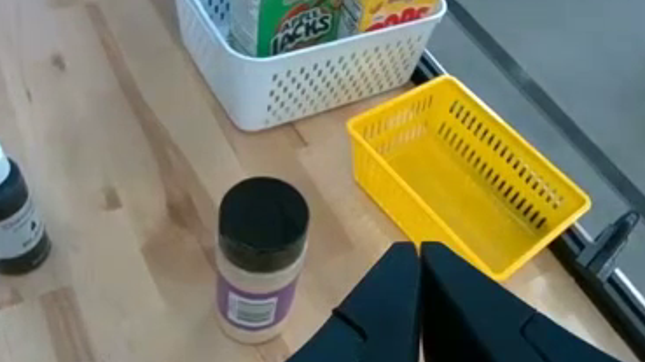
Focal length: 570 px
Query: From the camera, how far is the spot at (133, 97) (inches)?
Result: 18.2 inches
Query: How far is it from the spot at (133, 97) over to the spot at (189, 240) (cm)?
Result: 14.1 centimeters
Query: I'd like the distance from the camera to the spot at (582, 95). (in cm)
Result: 183.7 centimeters
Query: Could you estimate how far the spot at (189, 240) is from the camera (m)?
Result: 0.391 meters
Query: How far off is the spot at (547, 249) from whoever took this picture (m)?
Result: 0.421 meters
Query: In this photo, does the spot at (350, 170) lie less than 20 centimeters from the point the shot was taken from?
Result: no
